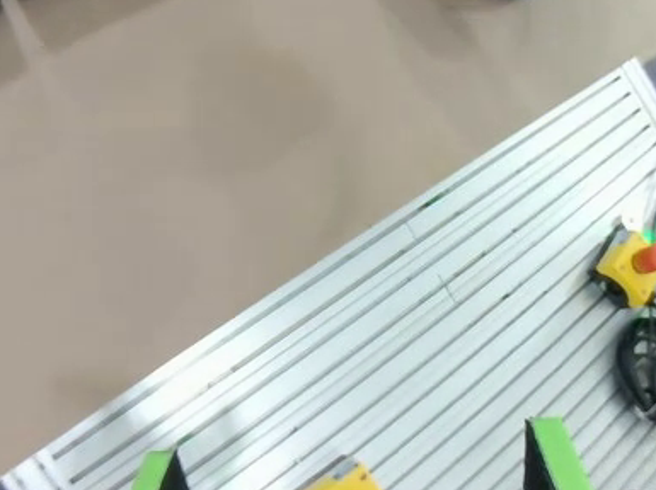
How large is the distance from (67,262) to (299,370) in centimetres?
28.4

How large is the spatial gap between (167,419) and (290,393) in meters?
0.13

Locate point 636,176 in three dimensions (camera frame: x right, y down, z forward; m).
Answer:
(0.466, -0.109, 0.856)

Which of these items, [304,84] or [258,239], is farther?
[304,84]

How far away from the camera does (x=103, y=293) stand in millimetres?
476

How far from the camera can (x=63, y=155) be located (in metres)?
0.48

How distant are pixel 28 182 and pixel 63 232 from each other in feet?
0.17

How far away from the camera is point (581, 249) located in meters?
0.80

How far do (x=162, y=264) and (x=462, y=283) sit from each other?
1.252 ft

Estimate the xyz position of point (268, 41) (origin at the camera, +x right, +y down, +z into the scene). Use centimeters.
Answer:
(-5.6, -19.1, 55.8)

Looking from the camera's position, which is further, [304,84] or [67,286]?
[304,84]

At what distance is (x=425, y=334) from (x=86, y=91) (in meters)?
0.45

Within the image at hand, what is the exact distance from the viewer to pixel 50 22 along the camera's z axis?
1.630 feet

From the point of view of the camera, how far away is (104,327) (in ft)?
1.55

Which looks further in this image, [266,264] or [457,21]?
[457,21]

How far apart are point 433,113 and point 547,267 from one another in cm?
30.0

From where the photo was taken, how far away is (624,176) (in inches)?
33.36

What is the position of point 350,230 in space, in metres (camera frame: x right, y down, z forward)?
(0.020, -0.013, 0.551)

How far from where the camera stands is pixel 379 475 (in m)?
0.66

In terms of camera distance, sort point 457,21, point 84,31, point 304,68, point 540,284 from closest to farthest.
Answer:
point 84,31 → point 304,68 → point 457,21 → point 540,284

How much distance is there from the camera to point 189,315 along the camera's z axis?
0.49 metres

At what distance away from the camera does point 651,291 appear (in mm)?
749

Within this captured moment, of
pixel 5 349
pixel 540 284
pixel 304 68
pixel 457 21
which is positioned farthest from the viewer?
pixel 540 284
